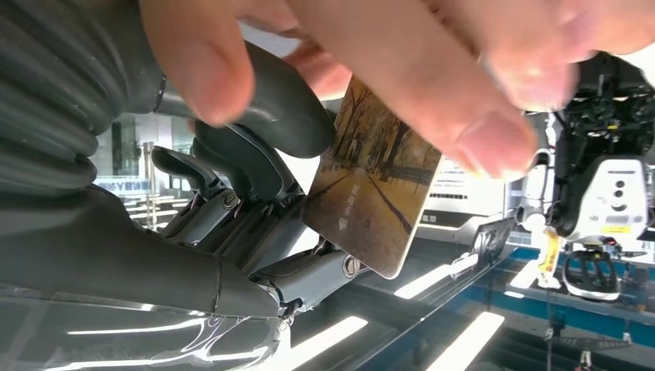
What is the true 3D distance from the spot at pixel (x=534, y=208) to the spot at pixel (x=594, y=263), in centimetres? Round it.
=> 38
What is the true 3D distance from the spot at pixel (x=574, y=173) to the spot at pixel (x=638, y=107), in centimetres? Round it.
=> 36
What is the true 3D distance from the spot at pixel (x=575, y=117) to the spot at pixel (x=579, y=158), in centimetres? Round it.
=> 18
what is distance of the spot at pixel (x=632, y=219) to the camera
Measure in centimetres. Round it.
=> 137
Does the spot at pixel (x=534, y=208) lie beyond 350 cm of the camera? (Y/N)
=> N.
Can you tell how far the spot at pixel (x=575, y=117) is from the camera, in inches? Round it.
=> 58
